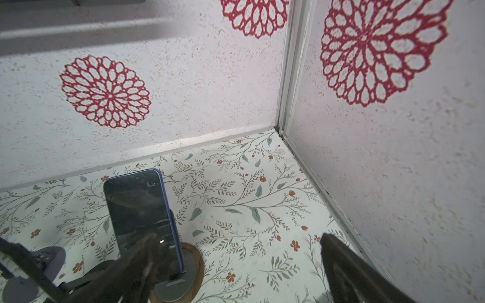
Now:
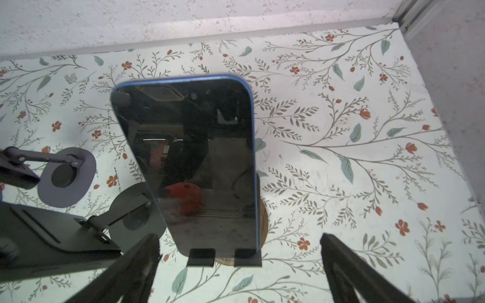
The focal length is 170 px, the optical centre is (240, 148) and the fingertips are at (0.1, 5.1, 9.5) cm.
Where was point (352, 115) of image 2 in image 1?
[255, 181]
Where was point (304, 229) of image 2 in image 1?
[230, 265]
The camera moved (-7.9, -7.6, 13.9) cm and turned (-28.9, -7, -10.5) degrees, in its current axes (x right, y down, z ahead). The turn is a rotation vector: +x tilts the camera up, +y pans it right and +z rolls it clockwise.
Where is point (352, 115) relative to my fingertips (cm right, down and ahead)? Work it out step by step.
In image 1: (255, 181)
Lens distortion: small
With the camera's turn undone = (255, 181) rotated by (28.9, 7, 10.5) degrees = (279, 98)
Shift in x = 279 - 352 = -73 px
Pixels from centre = 279 - 240 = 39 px
Depth = (focal length * move right - pixels from centre * move ahead) / shift = (170 * (-7.9) - 39 * 13.9) / (-73) = (-1343 - 542.1) / (-73) = -1885.1 / (-73) = 25.8 cm
Right of the camera: about 17.1 cm
Down from the camera: about -4.7 cm
From the fingertips = (right, down, depth) - fingertips = (17.1, -4.7, 25.8) - (0.1, 5.1, 9.5) = (17.0, -9.8, 16.3) cm
Would closing now pinch that exact spot? no
